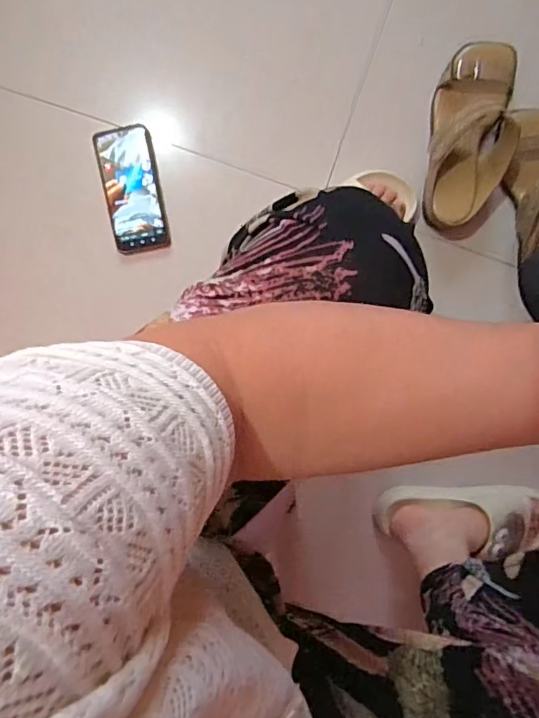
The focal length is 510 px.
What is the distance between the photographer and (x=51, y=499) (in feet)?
0.37

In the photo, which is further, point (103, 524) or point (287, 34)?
point (287, 34)

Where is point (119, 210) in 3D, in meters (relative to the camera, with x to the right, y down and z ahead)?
(-0.211, -0.209, 0.718)

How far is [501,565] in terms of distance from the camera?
56.3 centimetres

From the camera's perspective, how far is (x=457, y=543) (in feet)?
2.23

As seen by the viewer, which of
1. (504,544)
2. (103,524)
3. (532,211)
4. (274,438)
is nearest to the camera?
(103,524)

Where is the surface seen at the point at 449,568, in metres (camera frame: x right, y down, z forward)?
(0.204, 0.238, 0.579)

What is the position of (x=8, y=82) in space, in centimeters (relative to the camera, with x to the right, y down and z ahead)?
(-35.7, -37.9, 69.8)

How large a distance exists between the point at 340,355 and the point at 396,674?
0.32m

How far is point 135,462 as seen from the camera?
0.466 feet

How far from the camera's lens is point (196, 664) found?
16.3cm

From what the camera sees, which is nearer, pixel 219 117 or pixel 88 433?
pixel 88 433

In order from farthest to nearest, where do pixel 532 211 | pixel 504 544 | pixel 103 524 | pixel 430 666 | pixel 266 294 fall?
pixel 504 544, pixel 532 211, pixel 430 666, pixel 266 294, pixel 103 524

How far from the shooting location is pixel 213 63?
694 mm

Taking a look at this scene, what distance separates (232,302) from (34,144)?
2.006 feet

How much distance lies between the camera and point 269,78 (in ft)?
2.26

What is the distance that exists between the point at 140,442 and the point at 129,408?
0.01 meters

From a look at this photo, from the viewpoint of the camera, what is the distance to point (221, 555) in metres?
0.36

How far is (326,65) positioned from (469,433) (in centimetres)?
61.9

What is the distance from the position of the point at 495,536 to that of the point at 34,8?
939 mm

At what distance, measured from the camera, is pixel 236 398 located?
204 millimetres

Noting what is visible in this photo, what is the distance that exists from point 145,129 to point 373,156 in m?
0.32

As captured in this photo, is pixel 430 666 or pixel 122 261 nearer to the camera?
pixel 430 666
